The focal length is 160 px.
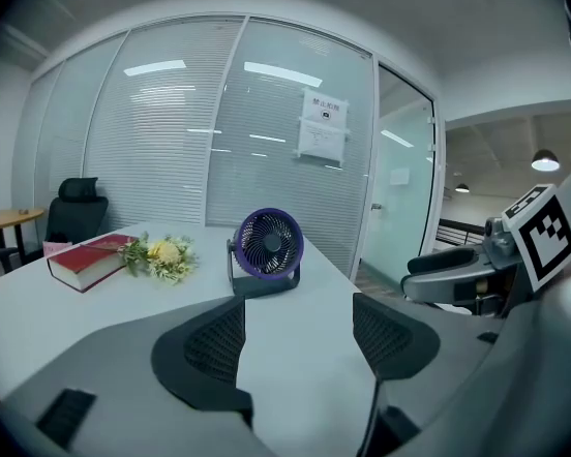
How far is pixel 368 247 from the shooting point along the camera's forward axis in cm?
219.0

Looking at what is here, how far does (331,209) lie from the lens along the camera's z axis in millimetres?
1062

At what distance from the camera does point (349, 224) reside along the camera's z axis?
1.11 meters

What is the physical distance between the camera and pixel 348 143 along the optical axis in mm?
978

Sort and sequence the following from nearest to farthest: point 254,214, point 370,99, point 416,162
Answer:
1. point 254,214
2. point 370,99
3. point 416,162

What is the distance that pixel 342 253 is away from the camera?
1157 millimetres

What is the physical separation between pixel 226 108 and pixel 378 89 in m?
1.22

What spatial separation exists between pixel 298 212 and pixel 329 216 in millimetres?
232

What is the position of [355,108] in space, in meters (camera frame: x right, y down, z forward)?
(0.511, -0.914, 0.924)

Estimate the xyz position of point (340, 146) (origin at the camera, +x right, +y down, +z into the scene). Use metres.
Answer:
(0.380, -0.577, 0.967)

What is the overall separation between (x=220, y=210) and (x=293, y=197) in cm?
46.0

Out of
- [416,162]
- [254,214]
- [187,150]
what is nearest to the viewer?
[254,214]

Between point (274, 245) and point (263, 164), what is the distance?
2.416 feet

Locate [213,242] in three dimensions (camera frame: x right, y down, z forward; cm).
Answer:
(-31.3, 6.2, 65.4)

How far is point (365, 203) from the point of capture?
1.09 meters

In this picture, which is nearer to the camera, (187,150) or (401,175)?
(187,150)

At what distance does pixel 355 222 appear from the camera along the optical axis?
112.2 centimetres

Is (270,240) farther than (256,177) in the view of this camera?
No

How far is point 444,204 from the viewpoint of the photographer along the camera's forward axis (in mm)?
1349

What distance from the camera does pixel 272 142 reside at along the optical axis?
89.5 centimetres

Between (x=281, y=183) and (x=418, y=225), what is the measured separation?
1630mm

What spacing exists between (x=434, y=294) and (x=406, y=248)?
6.465 feet

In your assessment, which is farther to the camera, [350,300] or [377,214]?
[377,214]
